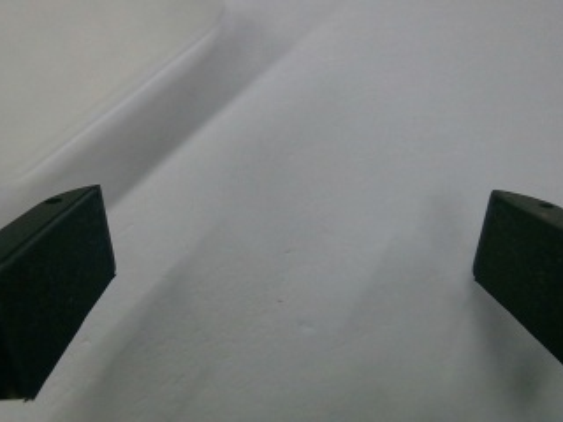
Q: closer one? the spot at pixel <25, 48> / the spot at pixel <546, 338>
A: the spot at pixel <546, 338>
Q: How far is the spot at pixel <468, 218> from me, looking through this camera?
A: ~0.116 metres
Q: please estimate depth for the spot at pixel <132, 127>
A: ~0.144 metres
